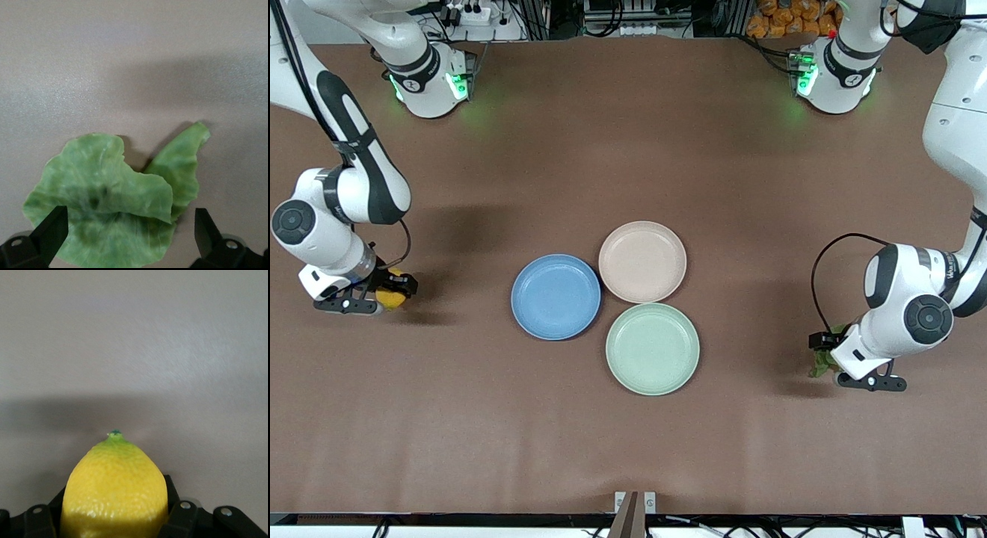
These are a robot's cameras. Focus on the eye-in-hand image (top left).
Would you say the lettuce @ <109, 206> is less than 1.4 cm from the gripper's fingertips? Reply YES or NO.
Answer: NO.
